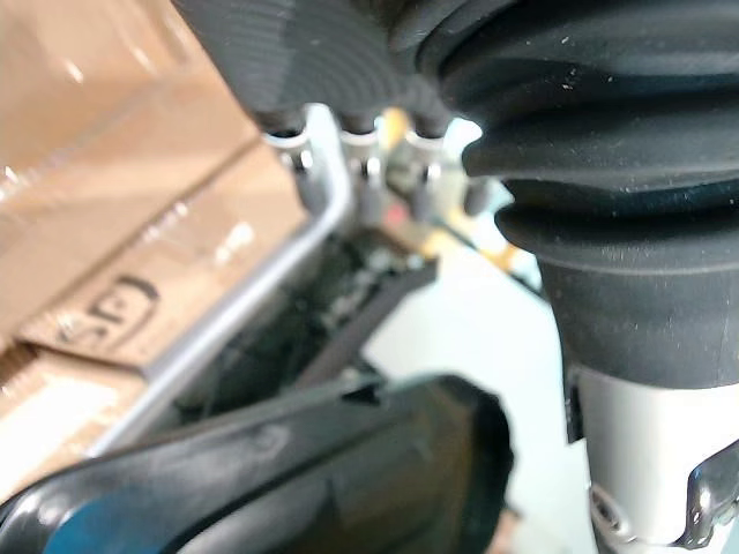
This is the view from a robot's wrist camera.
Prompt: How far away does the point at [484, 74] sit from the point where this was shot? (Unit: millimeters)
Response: 55 millimeters.

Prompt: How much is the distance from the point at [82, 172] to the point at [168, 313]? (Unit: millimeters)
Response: 198 millimeters.

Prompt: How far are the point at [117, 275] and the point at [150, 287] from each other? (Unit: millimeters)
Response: 42 millimeters.

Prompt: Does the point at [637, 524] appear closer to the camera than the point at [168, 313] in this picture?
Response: Yes.

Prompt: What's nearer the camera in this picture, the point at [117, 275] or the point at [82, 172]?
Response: The point at [82, 172].

